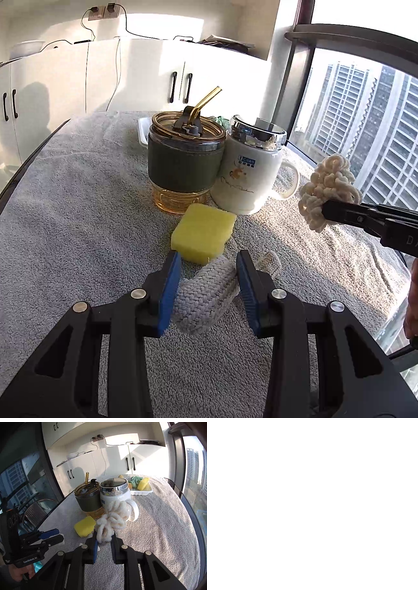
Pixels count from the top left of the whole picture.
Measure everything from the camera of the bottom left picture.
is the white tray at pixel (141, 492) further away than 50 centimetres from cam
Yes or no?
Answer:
no
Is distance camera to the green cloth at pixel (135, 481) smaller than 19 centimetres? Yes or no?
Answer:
no
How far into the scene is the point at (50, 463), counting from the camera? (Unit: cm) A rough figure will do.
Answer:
89 centimetres
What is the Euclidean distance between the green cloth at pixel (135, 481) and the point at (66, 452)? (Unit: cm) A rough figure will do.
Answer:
147 centimetres
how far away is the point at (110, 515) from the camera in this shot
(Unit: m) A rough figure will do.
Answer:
0.10 metres
